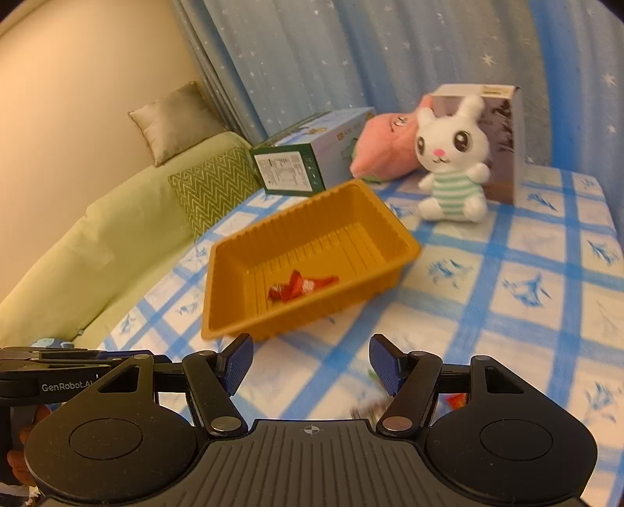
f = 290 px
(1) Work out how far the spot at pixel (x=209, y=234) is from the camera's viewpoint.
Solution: Roughly 658 mm
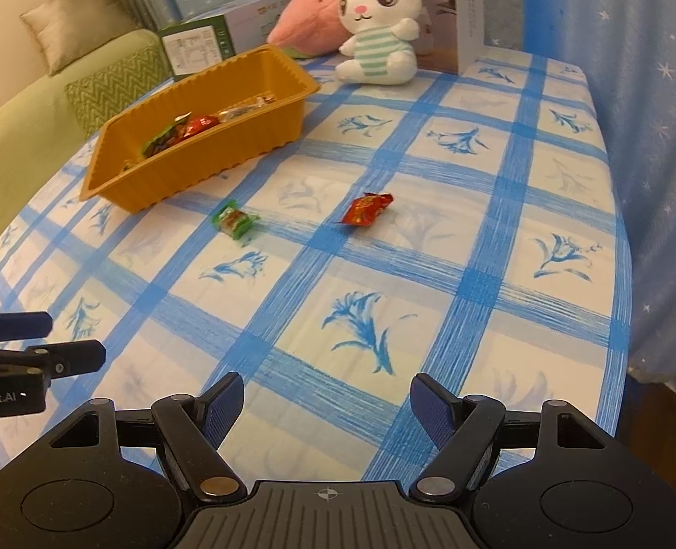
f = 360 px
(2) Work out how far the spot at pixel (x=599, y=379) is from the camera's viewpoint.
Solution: Roughly 183 mm
